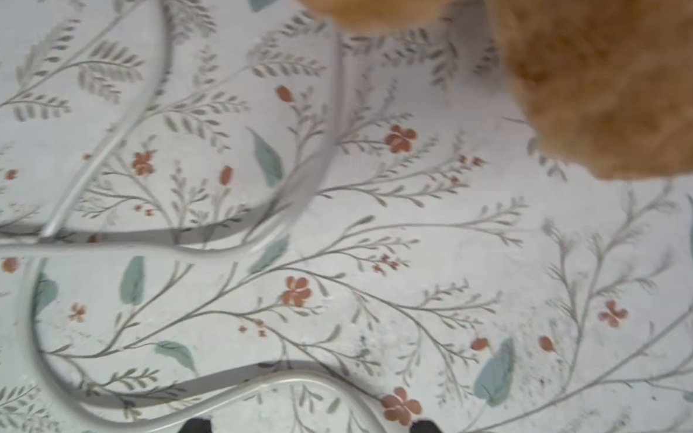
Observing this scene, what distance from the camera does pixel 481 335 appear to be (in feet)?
0.669

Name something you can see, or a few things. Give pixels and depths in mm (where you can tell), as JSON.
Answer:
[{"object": "brown plush", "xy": [634, 48], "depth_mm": 110}, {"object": "pale cord", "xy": [291, 377]}]

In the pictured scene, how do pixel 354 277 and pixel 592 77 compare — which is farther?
pixel 354 277

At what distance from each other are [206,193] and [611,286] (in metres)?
0.208

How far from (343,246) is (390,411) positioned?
8.3 centimetres

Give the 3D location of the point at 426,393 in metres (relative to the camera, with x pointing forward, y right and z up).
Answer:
(0.205, 0.040, -0.085)

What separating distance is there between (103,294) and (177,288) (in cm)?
4.4

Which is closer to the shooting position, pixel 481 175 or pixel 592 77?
pixel 592 77

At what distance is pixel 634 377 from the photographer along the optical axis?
0.201 m

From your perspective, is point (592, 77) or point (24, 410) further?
point (24, 410)

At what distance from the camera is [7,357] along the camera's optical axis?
21.0 cm

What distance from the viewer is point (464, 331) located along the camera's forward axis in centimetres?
20.4

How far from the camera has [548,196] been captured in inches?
7.99

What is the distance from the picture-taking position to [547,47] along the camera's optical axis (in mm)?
124

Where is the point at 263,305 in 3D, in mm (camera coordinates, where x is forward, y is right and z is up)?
(206, -45, -45)

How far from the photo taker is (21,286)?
8.23 inches

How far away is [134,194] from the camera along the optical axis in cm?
20.8

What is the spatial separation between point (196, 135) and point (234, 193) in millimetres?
36
